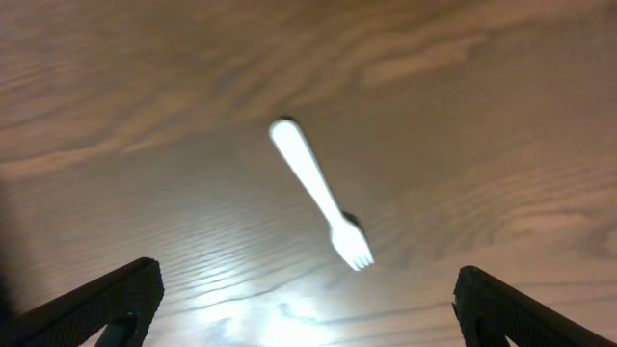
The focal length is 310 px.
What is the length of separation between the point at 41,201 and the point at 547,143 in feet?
1.548

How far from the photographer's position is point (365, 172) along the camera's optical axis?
28.9cm

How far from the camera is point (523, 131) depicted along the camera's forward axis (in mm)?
287

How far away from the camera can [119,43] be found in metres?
0.266

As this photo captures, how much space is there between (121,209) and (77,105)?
0.100 meters

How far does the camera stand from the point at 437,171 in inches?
11.44

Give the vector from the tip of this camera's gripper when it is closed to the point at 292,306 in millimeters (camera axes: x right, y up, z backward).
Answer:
(-13, -97, -213)

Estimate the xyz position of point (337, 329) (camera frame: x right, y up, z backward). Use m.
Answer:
(0.032, -0.158, -0.313)

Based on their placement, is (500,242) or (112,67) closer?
(112,67)

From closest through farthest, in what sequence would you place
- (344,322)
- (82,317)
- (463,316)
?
(82,317) < (463,316) < (344,322)

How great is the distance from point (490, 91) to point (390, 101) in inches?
3.58

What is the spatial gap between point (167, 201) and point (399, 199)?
216 mm

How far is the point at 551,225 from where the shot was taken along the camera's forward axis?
30.1 cm

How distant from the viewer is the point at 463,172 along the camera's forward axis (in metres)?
0.291

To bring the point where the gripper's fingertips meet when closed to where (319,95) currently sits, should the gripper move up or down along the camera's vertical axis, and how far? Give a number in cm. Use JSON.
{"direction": "up", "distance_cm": 10.2}

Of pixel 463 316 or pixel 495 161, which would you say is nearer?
pixel 463 316

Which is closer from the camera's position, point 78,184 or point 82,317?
point 82,317

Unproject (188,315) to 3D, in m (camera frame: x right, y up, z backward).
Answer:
(-0.116, -0.142, -0.307)

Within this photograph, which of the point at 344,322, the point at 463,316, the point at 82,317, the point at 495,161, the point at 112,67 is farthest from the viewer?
the point at 344,322

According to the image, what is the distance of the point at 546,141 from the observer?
289 mm

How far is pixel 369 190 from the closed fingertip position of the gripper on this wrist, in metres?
0.207

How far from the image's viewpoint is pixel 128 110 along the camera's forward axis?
275 mm

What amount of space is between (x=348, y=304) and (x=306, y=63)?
23.2 centimetres

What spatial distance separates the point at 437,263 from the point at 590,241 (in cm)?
15.3

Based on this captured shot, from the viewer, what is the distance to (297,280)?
30.4 centimetres

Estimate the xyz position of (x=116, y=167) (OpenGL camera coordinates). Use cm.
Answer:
(-17.2, 0.4, -28.3)

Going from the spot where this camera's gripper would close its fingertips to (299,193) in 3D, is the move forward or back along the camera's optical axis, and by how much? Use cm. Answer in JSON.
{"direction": "forward", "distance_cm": 19.5}
